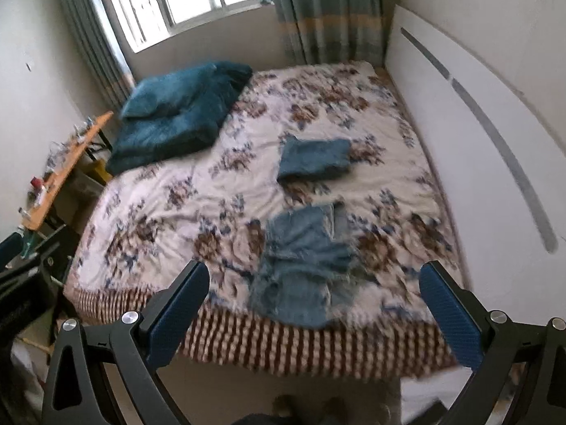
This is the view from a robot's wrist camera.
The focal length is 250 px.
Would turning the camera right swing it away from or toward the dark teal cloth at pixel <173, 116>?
Away from.

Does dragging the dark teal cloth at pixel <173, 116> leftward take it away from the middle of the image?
Yes.

